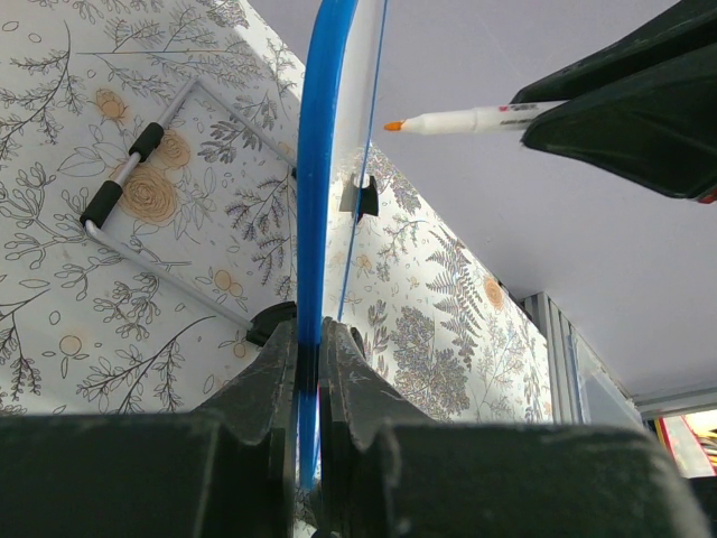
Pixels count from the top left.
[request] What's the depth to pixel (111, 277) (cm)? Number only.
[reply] 22.4
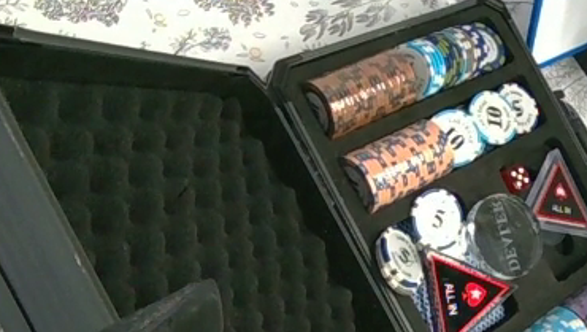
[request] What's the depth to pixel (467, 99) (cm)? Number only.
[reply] 47.0
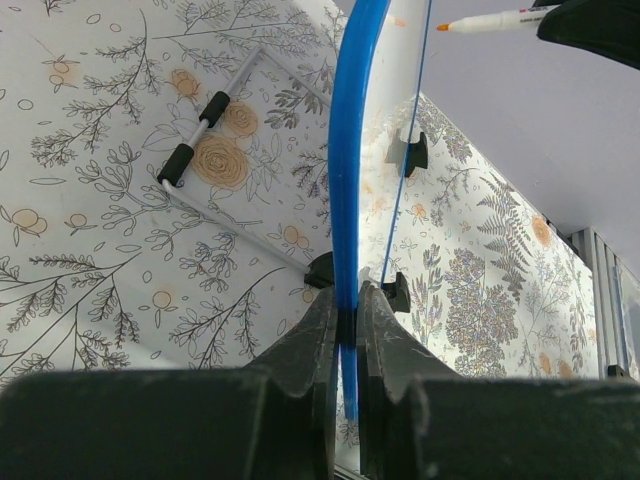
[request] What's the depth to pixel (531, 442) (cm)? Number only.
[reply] 3.0
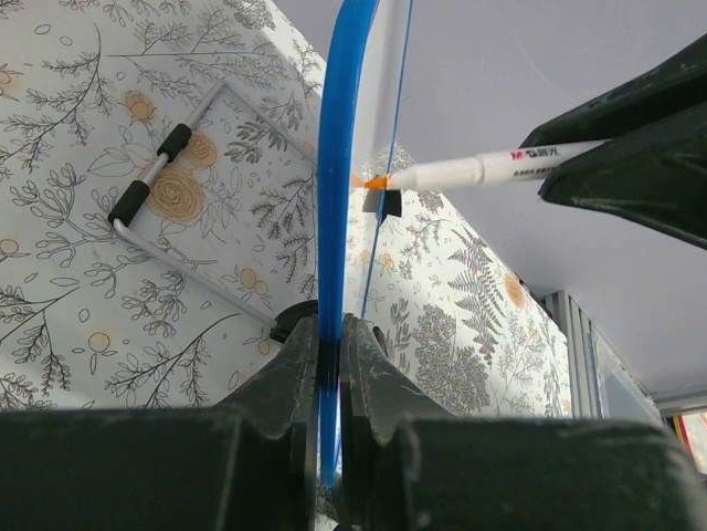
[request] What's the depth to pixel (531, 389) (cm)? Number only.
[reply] 49.0
